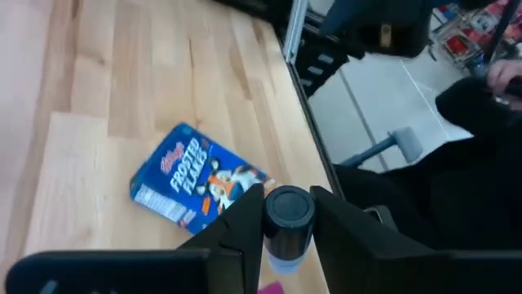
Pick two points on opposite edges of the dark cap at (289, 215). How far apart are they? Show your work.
Actual size: about 2.8 cm
Opposite edges: (289, 185), (289, 260)
Apparent size = 260 - 185 = 75 px
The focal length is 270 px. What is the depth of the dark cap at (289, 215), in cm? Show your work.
Distance = focal length * actual size / apparent size = 270 * 2.8 / 75 = 10.1 cm
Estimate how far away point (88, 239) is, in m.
0.198
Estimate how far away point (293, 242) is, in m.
0.093
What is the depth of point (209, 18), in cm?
42.8
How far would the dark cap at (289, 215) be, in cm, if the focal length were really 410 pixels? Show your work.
Distance = focal length * actual size / apparent size = 410 * 2.8 / 75 = 15.3 cm
